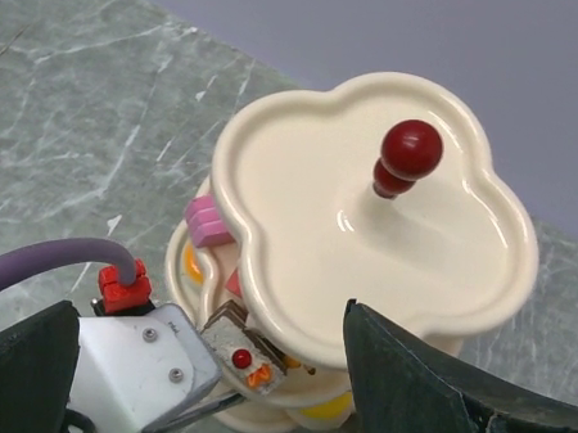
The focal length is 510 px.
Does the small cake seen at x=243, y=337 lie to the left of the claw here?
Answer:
Nope.
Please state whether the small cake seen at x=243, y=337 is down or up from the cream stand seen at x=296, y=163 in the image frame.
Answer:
Down.
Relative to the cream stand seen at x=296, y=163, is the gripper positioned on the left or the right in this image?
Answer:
Left.
